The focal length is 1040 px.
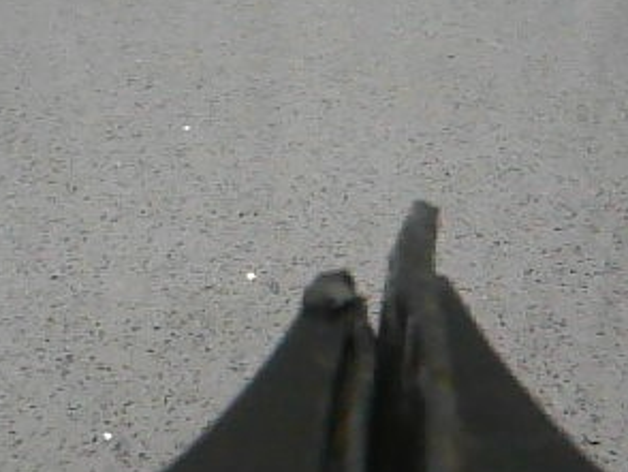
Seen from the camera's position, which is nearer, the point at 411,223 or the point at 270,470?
the point at 270,470

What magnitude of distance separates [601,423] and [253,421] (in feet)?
1.04

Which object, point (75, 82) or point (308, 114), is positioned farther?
point (75, 82)

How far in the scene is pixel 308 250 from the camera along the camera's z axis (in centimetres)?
48.4

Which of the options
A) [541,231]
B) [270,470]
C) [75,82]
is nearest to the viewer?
[270,470]

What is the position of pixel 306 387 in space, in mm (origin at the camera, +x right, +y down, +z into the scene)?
(-1, 13, 94)

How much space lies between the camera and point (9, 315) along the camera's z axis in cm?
45.5

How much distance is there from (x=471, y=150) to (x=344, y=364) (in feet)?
1.53

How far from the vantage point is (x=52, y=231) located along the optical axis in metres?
0.51

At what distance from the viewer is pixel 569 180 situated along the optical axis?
527 millimetres

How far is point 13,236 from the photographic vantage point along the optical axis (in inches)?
19.89

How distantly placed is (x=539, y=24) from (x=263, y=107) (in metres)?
0.22

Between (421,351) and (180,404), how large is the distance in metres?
0.31

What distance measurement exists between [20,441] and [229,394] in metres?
0.07

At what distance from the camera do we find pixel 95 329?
44.2 cm

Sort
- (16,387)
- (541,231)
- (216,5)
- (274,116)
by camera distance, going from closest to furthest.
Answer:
(16,387) → (541,231) → (274,116) → (216,5)

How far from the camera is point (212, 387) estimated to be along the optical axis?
40.9cm

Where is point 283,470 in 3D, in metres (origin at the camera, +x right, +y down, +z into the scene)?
(-0.002, 0.017, 0.079)

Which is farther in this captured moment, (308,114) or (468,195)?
(308,114)

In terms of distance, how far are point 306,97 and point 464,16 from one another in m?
0.17

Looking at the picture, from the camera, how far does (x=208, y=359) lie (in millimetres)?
423

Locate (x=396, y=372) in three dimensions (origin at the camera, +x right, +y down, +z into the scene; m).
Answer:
(0.008, 0.014, 0.108)

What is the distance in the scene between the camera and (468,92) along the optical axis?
2.026 feet
